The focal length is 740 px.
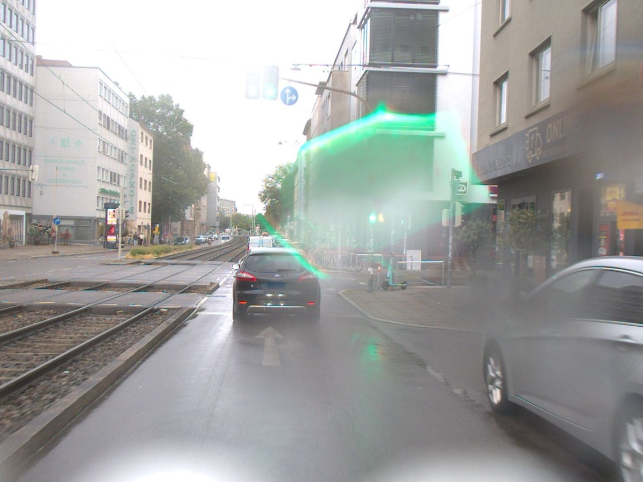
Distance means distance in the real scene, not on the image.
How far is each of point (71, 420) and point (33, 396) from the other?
1761 mm

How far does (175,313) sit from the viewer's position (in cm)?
1638

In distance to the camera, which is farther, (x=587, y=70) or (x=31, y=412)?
(x=587, y=70)

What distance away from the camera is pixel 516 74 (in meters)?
21.1

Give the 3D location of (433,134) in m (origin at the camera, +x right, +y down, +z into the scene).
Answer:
(6.22, -5.62, 41.51)

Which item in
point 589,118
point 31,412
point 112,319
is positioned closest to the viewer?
point 31,412

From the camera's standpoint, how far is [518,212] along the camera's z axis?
1950 centimetres

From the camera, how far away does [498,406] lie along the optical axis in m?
7.21

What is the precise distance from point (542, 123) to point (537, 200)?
308 cm

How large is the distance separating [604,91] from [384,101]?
106ft

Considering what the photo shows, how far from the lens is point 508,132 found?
21.6m

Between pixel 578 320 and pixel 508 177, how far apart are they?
1735 cm

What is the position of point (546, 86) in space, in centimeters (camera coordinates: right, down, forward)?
(568, -371, 1910)

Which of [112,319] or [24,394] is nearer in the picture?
[24,394]

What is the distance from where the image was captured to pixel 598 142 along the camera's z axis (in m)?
14.6

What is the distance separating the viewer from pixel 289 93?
2363 centimetres

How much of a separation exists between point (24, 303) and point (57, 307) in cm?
100

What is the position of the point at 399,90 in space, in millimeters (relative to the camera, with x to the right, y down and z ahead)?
(4330, -7963, 41471)

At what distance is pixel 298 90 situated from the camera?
23.7 m

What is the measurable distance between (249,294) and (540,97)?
9.66m

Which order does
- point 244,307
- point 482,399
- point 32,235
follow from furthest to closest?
point 32,235 → point 244,307 → point 482,399

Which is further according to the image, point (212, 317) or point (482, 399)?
point (212, 317)

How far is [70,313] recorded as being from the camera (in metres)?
15.9
